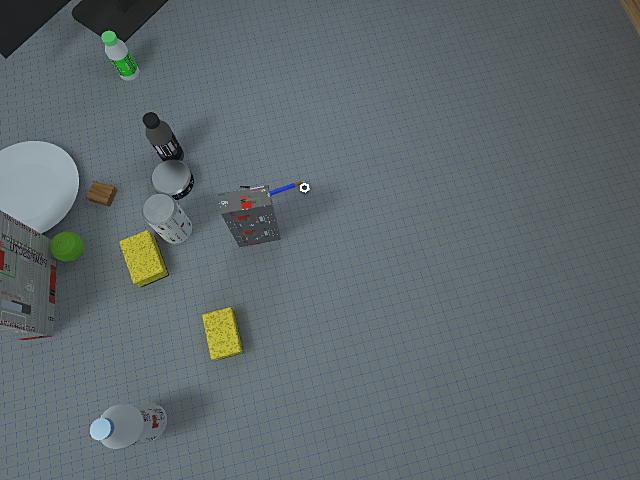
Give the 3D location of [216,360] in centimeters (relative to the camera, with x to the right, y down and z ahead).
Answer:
(-20.0, 23.3, 92.3)

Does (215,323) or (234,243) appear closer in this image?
(215,323)

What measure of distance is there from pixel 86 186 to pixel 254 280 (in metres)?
0.430

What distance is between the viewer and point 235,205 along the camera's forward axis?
817 millimetres

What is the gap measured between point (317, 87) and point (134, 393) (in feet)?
2.511

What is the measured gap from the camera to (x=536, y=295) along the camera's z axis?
96.5 cm

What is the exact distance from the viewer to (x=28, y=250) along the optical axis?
89.2 centimetres

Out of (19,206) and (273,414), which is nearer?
(273,414)

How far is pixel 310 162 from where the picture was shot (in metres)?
1.058

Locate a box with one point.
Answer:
[250, 215]

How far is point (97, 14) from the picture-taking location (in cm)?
117.4

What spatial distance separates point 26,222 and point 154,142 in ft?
1.088

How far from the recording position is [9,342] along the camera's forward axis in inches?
36.93

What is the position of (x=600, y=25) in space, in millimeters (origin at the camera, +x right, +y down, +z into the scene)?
(689, -527, 1173)

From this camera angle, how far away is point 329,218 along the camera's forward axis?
1.017 meters

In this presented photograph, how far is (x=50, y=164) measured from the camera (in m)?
1.051

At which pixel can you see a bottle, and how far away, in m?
(120, 56), 1.051 m

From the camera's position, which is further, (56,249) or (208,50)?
(208,50)

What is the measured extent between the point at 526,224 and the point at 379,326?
1.263 ft
